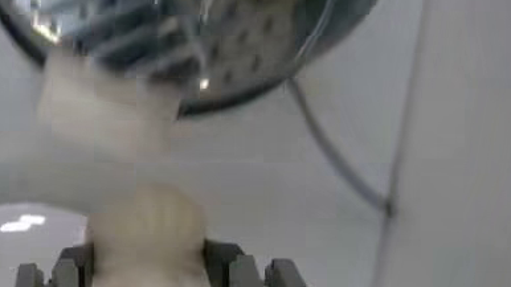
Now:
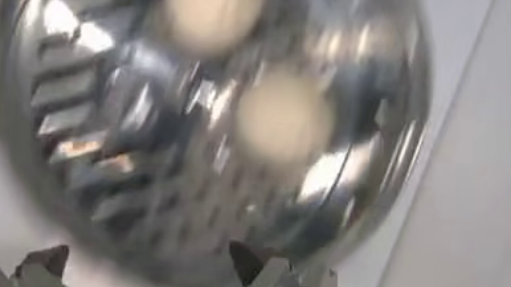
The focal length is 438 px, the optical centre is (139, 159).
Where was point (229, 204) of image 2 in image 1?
[227, 40]
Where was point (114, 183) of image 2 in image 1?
[107, 30]
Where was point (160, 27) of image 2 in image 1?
out of view
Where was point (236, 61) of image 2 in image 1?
out of view
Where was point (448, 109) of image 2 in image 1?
out of view
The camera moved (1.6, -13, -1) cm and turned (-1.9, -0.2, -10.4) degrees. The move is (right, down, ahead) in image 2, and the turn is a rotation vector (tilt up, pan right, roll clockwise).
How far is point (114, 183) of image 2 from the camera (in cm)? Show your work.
In image 1: (107, 30)
Lens distortion: small
Corrected for the turn = (107, 30) rotated by (1.9, 0.2, 10.4) degrees = (134, 11)
Parallax in y = 11 - 183 = -172 px
Pixels from centre = 11 - 159 = -148 px
Depth = (focal length * move down - pixels from centre * move ahead) / parallax = (438 * (-13) - (-148) * (-1)) / (-172) = (-5694 - 148) / (-172) = -5842 / (-172) = 34.0 cm
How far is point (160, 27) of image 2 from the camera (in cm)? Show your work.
In image 1: out of view, so can't triangulate
Depth by eye: about 34.5 cm
